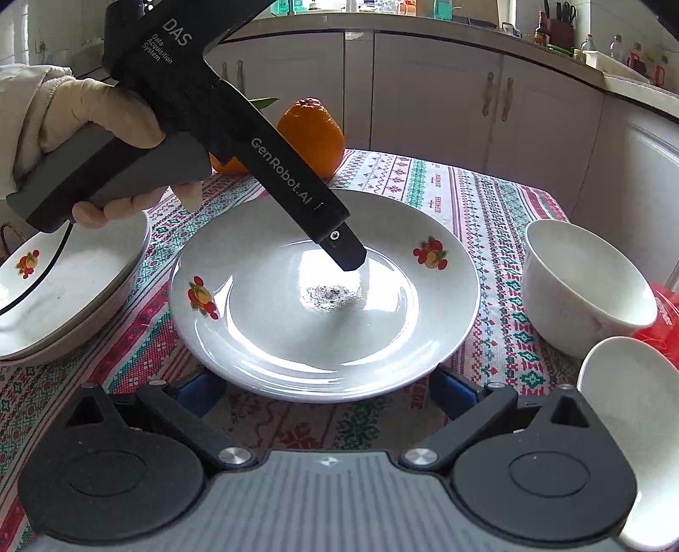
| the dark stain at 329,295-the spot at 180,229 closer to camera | the dark stain at 329,295 |
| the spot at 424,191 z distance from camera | 0.335 m |
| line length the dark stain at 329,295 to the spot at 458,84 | 0.899 m |
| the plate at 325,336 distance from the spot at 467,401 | 0.084 m |
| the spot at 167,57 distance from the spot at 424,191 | 0.297 m |
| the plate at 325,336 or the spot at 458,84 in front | the plate at 325,336 |
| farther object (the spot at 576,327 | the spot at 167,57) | the spot at 576,327 |
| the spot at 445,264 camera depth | 0.175 m |
